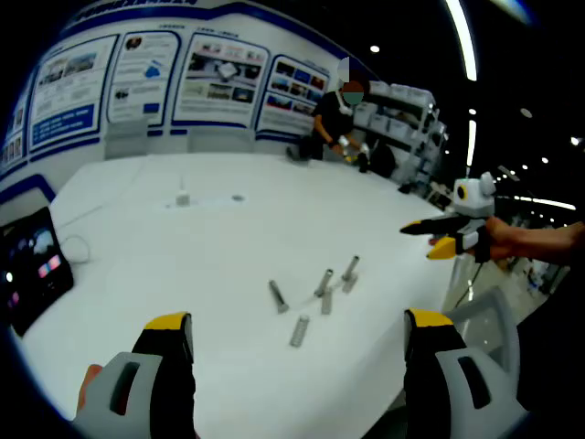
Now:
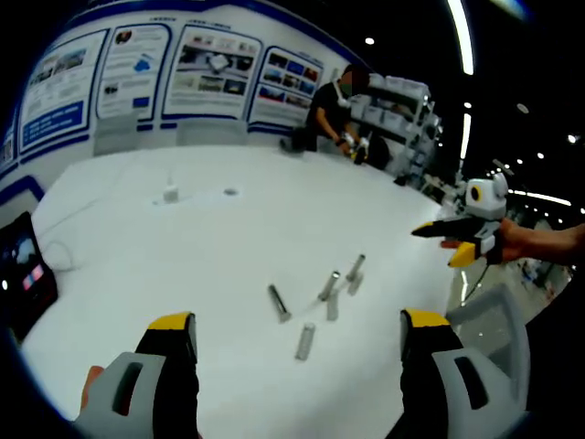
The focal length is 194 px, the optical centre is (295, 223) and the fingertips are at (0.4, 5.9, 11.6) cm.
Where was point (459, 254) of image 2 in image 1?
[438, 248]
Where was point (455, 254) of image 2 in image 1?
[434, 248]
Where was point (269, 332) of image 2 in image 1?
[266, 322]
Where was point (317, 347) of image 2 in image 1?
[311, 337]
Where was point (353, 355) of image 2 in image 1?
[344, 346]
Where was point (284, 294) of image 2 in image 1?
[283, 289]
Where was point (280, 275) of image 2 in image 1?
[279, 273]
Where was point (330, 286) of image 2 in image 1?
[324, 284]
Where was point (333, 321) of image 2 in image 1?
[327, 315]
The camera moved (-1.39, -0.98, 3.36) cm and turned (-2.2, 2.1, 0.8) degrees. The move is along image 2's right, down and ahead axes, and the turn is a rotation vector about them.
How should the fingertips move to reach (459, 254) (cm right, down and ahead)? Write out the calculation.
Match in image 1: (438, 248)
Lens distortion: too large to triangulate
Depth ≈ 17.6 cm
Right of the camera ≈ 20.5 cm
Down from the camera ≈ 3.9 cm
Offset = (right, down, depth) − fingertips = (20.5, 3.9, 17.6) − (0.4, 5.9, 11.6) = (20.1, -2.0, 6.0) cm
Is that point where the fingertips would close? no
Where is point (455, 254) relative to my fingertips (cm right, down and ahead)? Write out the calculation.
Match in image 1: (434, 248)
Lens distortion: too large to triangulate
Depth ≈ 18.1 cm
Right of the camera ≈ 20.2 cm
Down from the camera ≈ 3.9 cm
Offset = (right, down, depth) − fingertips = (20.2, 3.9, 18.1) − (0.4, 5.9, 11.6) = (19.8, -2.0, 6.5) cm
Is that point where the fingertips would close? no
